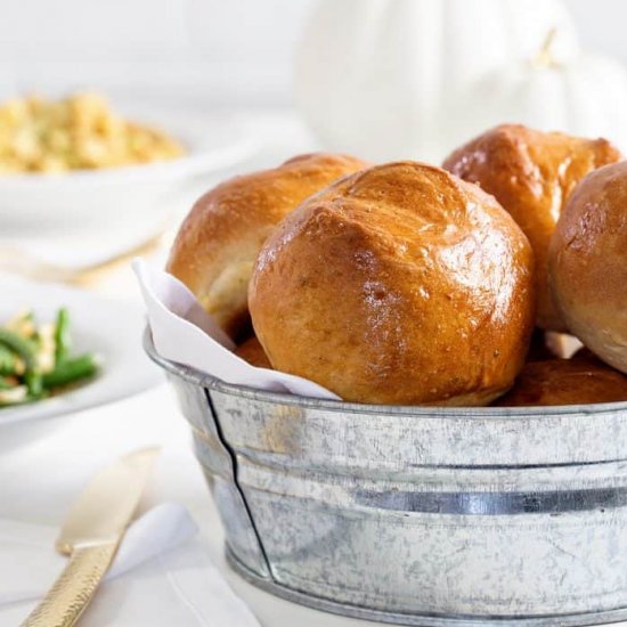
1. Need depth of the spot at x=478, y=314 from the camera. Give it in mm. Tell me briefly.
About 478 mm from the camera.
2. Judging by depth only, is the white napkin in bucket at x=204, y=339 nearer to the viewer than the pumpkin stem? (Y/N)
Y
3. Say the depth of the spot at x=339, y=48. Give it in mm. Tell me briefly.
I'd estimate 1032 mm.
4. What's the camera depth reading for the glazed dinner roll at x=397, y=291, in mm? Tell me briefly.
Somewhere near 471 mm.
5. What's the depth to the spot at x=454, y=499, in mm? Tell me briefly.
485 mm from the camera.
